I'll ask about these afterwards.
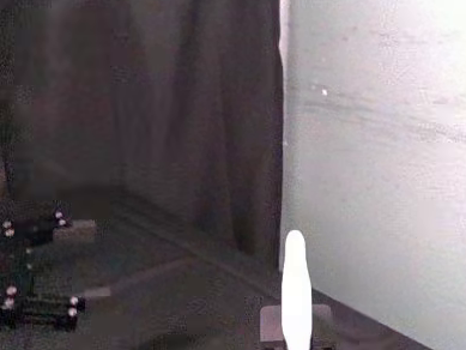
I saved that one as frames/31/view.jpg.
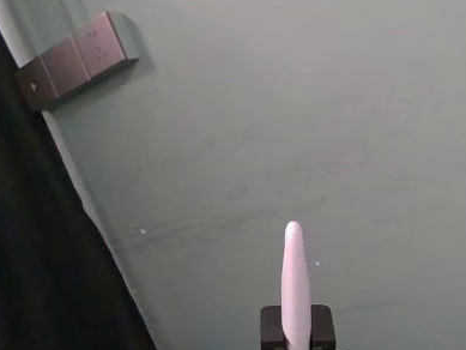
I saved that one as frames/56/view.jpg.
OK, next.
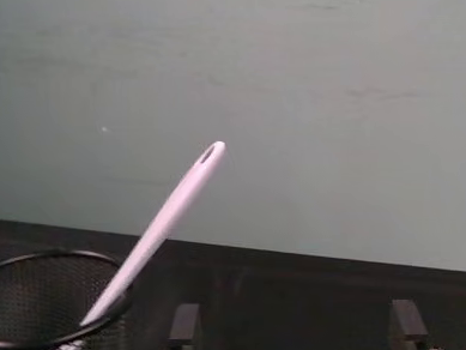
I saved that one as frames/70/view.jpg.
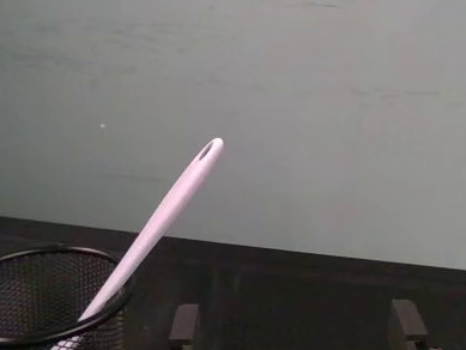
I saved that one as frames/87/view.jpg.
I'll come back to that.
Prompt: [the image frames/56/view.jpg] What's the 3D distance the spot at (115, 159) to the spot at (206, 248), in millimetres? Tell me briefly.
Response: approx 250 mm

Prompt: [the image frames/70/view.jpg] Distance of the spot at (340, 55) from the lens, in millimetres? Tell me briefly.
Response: Maybe 746 mm.

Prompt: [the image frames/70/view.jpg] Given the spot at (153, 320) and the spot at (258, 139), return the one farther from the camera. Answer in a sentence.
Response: That would be the spot at (258, 139).

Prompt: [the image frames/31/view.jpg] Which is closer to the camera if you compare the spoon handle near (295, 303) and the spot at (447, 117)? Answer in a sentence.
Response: The spoon handle near (295, 303) sits closer.

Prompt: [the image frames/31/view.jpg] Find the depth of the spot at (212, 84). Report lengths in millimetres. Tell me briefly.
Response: About 912 mm.

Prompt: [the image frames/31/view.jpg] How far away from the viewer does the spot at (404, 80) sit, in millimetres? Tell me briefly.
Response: Maybe 748 mm.

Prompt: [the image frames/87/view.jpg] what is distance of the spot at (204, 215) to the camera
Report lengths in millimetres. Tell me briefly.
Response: Approximately 869 mm.

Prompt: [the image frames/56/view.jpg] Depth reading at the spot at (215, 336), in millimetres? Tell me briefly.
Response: Somewhere near 955 mm.

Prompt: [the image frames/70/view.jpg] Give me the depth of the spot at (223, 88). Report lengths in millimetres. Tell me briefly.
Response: 790 mm or so.

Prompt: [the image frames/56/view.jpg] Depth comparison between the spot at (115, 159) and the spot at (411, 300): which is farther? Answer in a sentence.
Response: The spot at (115, 159) is further.

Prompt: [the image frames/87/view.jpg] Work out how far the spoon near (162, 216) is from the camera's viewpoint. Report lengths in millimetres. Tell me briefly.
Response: About 236 mm.

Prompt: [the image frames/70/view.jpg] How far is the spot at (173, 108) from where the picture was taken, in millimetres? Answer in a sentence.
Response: It's about 813 mm away.

